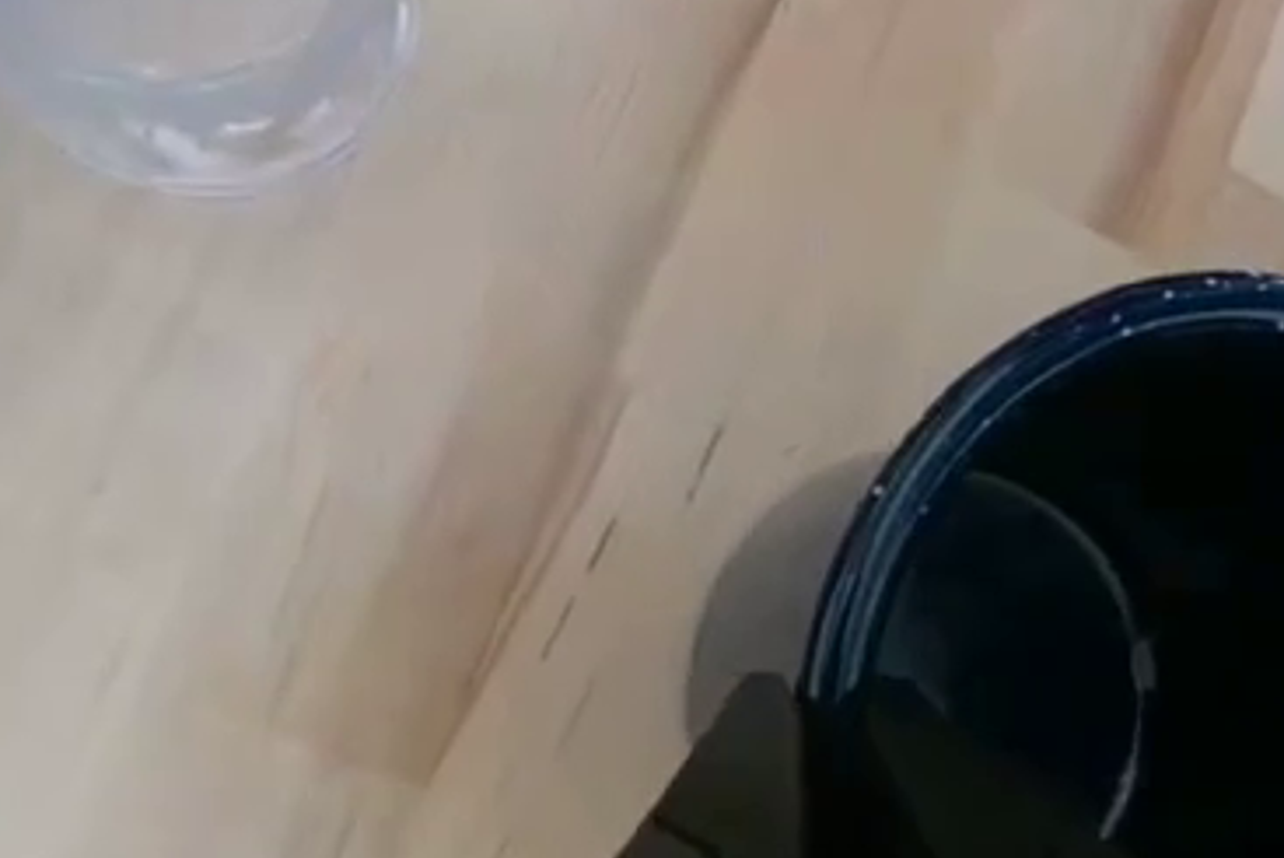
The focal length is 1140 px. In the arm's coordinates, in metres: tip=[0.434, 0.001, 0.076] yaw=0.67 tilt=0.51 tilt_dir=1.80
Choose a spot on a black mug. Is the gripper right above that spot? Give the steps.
Black mug: pixel (1275, 663)
Going straight down, the gripper lands at: (691, 688)
Error right in the picture: about 0.070 m
Error up in the picture: about 0.005 m
Picture right, in the arm's axes = (cos(yaw), sin(yaw)) = (cos(0.67), sin(0.67)) = (0.784, 0.621)
Picture up, in the arm's axes = (-sin(yaw), cos(yaw)) = (-0.621, 0.784)
Move = error right * picture right + error up * picture up = 0.070 * (0.784, 0.621) + 0.005 * (-0.621, 0.784) = (0.052, 0.047) m
Target = tip + move = (0.434, 0.001) + (0.052, 0.047) = (0.486, 0.048) m
Length of the move = sqrt(0.052^2 + 0.047^2) = 0.070 m
Lined up (within 0.02 m)? 0.070 >= 0.02, so no
